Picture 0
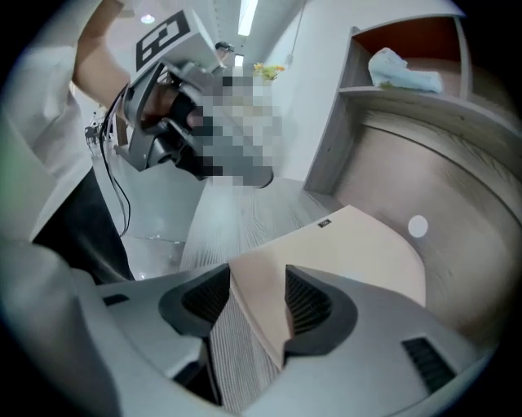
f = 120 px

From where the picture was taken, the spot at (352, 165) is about 0.35 m away.
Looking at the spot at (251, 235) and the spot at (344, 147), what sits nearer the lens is the spot at (251, 235).
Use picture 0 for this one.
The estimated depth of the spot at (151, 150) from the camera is 0.09 m.
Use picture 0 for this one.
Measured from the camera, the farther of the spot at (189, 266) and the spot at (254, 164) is the spot at (189, 266).
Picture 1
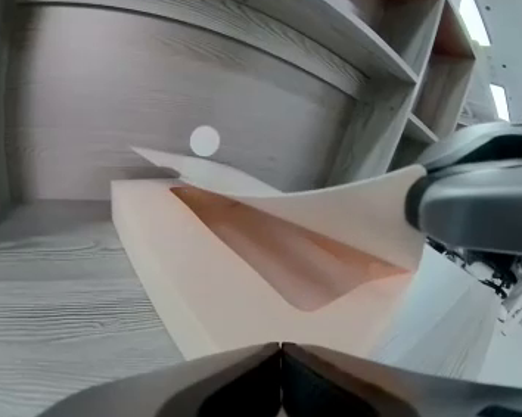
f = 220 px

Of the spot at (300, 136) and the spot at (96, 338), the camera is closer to the spot at (96, 338).
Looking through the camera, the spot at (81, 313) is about 0.15 m away.
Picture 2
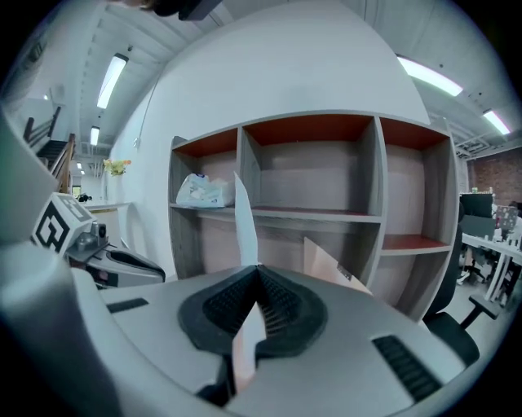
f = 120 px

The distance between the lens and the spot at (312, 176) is 0.34 m.
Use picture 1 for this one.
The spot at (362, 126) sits 0.44 m from the camera.
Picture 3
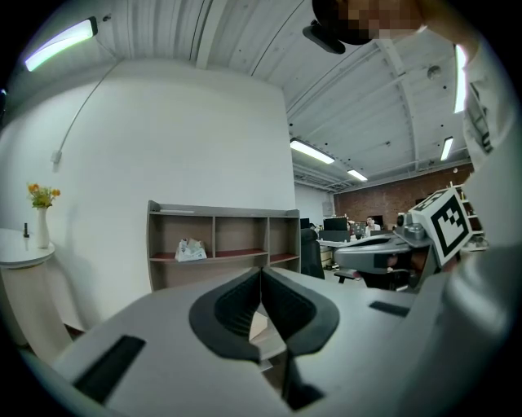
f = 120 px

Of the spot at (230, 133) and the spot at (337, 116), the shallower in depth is the spot at (230, 133).
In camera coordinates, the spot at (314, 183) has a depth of 4.21 m.
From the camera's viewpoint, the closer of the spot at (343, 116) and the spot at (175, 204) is the spot at (175, 204).
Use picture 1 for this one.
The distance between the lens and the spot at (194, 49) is 0.29 m.
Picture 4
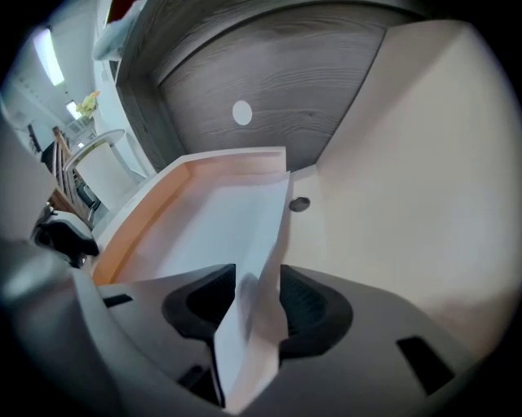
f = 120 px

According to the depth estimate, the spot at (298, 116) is 0.17 m from the camera.
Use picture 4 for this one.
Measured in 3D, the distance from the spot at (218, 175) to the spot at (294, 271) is 0.21 m.
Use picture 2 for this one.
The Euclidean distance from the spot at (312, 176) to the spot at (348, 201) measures 0.13 m.
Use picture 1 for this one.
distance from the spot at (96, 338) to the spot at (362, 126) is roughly 0.53 m
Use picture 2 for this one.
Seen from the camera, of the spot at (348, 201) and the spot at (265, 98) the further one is the spot at (265, 98).
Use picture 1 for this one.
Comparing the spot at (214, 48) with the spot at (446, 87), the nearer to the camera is the spot at (214, 48).
